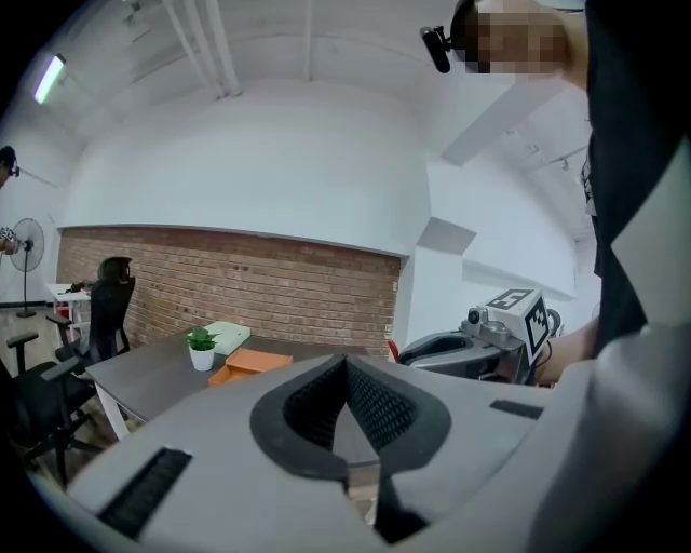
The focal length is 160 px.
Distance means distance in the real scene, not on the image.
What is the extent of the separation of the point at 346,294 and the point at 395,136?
1.37m

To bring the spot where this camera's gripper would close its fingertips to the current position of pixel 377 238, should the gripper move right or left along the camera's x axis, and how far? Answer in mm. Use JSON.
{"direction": "right", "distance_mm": 197}

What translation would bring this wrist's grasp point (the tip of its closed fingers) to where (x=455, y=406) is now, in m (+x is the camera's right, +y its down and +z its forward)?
(0.030, -0.008, -0.069)

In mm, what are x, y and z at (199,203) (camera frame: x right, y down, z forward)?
(-991, -493, 833)

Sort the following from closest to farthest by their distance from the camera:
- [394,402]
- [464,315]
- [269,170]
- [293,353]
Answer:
[394,402] < [293,353] < [269,170] < [464,315]

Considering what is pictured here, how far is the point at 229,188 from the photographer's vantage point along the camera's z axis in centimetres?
87.5

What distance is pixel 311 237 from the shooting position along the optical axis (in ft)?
3.15

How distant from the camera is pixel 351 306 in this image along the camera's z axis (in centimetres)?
111.9

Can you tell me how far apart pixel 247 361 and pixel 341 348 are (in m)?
0.62

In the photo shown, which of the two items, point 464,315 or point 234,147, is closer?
point 234,147

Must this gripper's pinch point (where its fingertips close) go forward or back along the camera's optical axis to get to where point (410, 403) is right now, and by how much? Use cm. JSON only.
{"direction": "back", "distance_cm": 5.9}

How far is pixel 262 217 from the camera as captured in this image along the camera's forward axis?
2.989ft

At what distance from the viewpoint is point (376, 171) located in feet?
3.43

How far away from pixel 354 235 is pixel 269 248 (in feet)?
1.90

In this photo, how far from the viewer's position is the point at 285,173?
3.090 feet

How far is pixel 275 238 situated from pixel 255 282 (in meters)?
0.33

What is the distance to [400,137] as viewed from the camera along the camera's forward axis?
3.624 feet

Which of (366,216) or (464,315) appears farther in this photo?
(464,315)

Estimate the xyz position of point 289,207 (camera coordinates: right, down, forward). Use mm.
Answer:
(-345, -424, 940)

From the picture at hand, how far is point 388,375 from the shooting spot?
0.248 feet

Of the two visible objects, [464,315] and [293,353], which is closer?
[293,353]

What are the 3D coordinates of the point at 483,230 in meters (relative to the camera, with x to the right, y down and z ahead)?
(1.234, -0.411, 1.186)

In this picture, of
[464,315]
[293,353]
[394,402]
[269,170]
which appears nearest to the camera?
[394,402]

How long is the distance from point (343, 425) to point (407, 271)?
949mm

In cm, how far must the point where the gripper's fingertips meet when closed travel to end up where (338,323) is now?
102.5

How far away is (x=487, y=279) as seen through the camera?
1.35m

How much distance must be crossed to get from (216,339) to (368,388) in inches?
37.44
